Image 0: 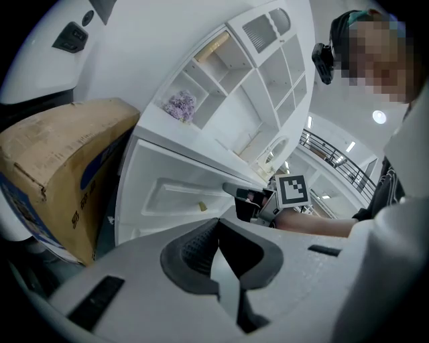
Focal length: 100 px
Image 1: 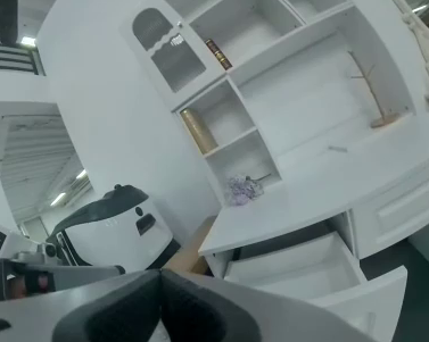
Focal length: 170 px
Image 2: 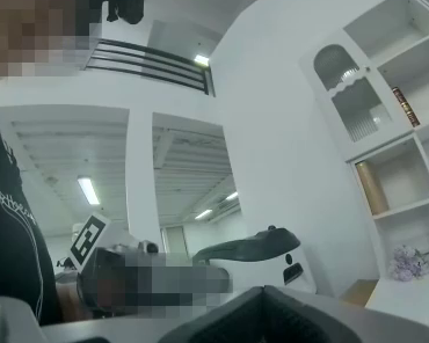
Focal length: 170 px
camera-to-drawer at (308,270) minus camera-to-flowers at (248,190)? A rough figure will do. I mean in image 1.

-25 centimeters

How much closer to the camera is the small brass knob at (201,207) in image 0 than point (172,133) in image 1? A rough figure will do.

79 centimeters

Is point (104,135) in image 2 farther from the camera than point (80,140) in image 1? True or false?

True

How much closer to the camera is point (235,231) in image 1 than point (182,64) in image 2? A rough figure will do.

209 centimeters

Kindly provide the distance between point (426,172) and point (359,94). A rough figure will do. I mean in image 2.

47 centimeters

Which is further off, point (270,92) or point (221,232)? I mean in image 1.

Point (270,92)

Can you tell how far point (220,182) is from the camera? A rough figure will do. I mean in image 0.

26 centimeters

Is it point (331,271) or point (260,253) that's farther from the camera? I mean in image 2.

Point (331,271)

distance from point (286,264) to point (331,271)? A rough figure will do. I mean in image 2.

42 centimeters

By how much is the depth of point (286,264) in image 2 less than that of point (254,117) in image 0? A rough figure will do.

29 centimeters

